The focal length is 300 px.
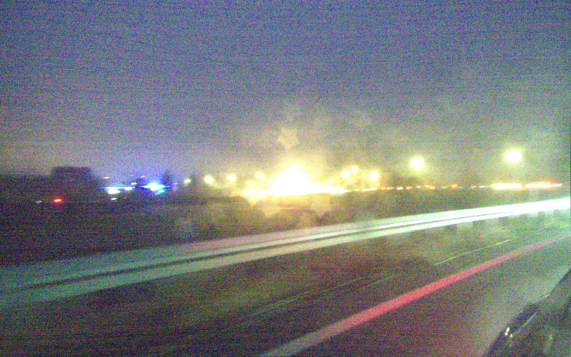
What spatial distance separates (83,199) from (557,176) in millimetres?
85104

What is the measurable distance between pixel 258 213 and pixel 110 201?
3640cm

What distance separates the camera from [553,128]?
36.1 m

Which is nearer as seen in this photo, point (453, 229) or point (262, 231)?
point (453, 229)

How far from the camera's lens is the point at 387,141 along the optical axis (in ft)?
245

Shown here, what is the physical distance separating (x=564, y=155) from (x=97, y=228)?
60264 millimetres

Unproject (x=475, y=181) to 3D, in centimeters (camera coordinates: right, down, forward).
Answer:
(4691, 139, 7125)

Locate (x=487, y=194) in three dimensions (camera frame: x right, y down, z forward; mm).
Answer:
(47256, 4344, 67788)

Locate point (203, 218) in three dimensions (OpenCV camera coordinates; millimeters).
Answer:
(-14718, 7917, 55739)

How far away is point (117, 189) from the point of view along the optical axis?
71.3m

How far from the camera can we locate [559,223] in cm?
920

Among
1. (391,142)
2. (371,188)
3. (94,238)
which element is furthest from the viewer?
(391,142)

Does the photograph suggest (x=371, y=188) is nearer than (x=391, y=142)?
Yes

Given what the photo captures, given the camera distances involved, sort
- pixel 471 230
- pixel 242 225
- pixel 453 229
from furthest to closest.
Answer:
pixel 242 225, pixel 471 230, pixel 453 229

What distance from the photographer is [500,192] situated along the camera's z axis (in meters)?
78.0

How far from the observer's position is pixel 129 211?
69.0 meters

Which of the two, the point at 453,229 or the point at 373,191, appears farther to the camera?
the point at 373,191

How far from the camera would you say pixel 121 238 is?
34.6 meters

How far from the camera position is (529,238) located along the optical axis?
714 centimetres

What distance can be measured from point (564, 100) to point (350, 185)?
4465 centimetres

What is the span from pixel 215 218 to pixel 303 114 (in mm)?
55922

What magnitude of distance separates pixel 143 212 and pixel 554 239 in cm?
7247

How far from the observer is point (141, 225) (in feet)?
153
